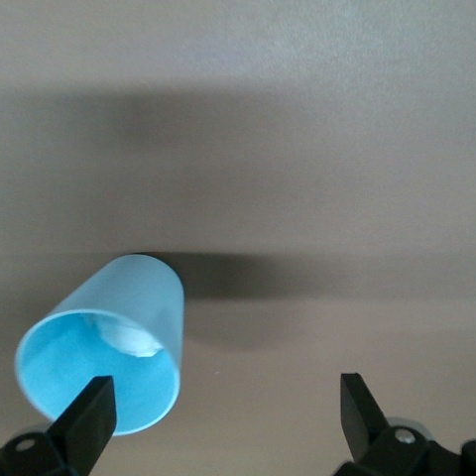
(1) hand lined up w/ the paler blue cup at [111, 344] to within 3 centimetres? (yes/no)
Solution: No.
(2) camera to the paler blue cup at [111, 344] distance pls
Solution: Close to 24 centimetres.
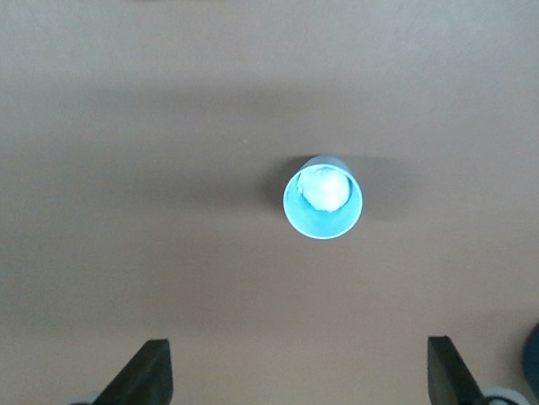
(3) camera to the brighter blue cup at [323, 194] distance pls
Solution: Close to 49 centimetres.
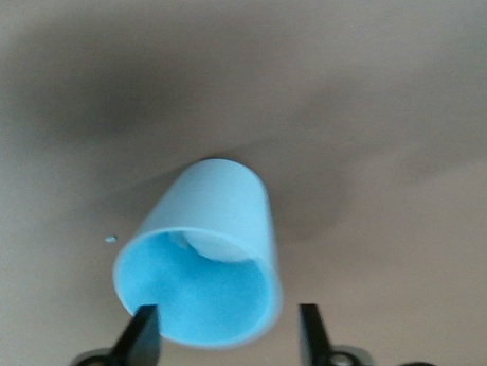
(4) camera to the paler blue cup at [201, 259] distance pls
Solution: Close to 24 centimetres.
